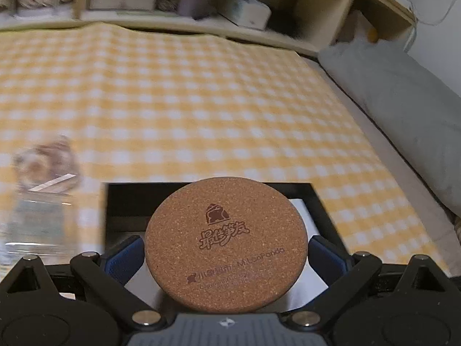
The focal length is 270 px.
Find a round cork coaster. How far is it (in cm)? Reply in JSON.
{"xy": [225, 244], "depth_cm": 13.0}
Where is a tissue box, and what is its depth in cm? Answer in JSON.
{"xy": [241, 8], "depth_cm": 63.9}
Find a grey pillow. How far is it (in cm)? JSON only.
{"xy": [447, 162], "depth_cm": 42.4}
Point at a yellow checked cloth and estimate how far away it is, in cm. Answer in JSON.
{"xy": [147, 106], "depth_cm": 37.4}
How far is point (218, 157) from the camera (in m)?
0.350
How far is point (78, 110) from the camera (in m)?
0.326
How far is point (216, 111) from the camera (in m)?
0.412
